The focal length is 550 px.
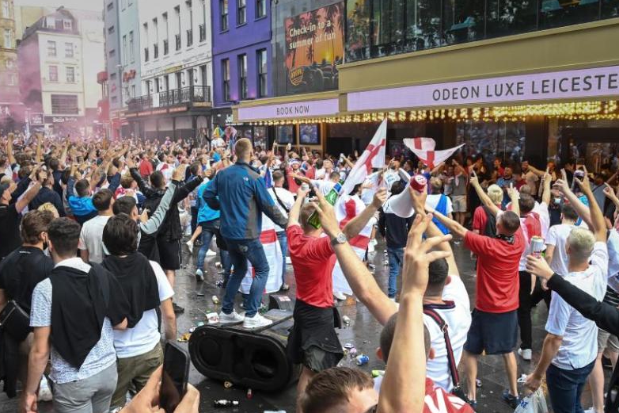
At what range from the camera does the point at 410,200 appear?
3733 millimetres

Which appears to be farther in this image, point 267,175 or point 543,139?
point 543,139

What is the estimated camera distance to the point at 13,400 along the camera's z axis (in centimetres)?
543

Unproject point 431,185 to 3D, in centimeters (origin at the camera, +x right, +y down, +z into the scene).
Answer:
(201, -34, 908)

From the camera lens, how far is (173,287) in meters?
9.26

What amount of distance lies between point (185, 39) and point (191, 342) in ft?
104

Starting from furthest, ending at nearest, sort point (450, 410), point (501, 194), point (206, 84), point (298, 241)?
point (206, 84) > point (501, 194) > point (298, 241) > point (450, 410)

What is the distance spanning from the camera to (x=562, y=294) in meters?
3.17

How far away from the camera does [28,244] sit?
451 cm

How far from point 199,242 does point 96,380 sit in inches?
373

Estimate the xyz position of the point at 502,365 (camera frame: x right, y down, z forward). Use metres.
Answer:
(2.15, 1.77, 6.01)

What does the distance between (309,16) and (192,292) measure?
661 inches

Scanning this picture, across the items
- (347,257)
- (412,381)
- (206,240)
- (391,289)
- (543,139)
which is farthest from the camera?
(543,139)

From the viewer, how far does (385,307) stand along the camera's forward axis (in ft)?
9.39

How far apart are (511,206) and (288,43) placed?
65.9 ft

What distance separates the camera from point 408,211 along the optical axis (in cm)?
388

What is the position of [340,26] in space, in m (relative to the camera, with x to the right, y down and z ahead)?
(1.20, -6.84, 21.26)

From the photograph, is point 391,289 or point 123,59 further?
point 123,59

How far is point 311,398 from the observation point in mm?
1827

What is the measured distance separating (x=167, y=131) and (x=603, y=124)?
97.8 ft

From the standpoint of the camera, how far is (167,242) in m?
7.74

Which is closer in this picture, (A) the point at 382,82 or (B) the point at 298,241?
(B) the point at 298,241

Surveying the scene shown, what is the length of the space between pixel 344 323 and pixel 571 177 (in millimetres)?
8988
